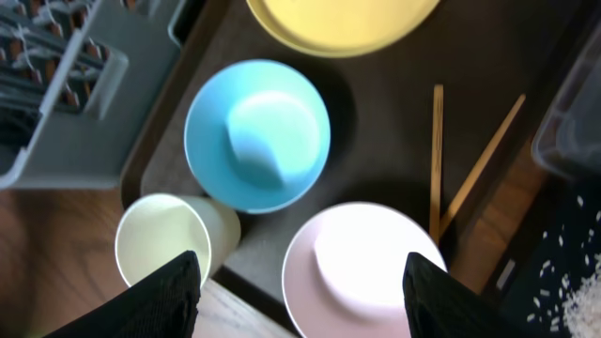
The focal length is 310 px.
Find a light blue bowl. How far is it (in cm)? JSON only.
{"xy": [257, 122], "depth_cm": 28.3}
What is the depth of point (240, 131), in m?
0.287
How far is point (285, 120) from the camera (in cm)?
27.8
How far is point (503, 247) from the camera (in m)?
0.250
